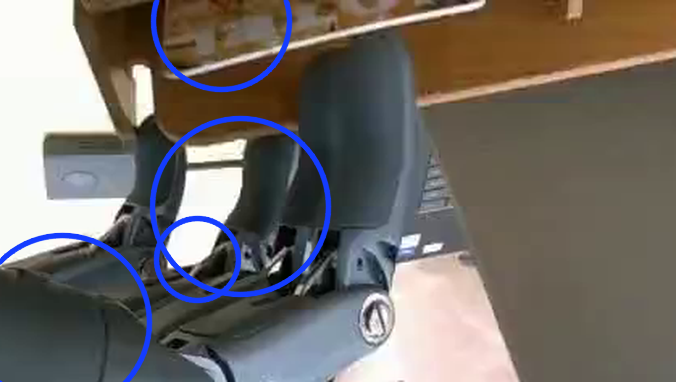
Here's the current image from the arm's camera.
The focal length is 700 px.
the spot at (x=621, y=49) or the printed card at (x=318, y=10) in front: the printed card at (x=318, y=10)
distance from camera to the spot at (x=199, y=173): 44.9 centimetres
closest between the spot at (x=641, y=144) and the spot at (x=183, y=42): the spot at (x=183, y=42)
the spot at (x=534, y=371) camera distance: 29.5 centimetres
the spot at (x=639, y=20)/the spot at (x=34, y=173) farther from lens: the spot at (x=34, y=173)
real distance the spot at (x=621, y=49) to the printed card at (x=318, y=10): 7.7 centimetres
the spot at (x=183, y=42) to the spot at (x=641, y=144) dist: 31.1 centimetres
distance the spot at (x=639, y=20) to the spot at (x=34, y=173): 36.6 centimetres
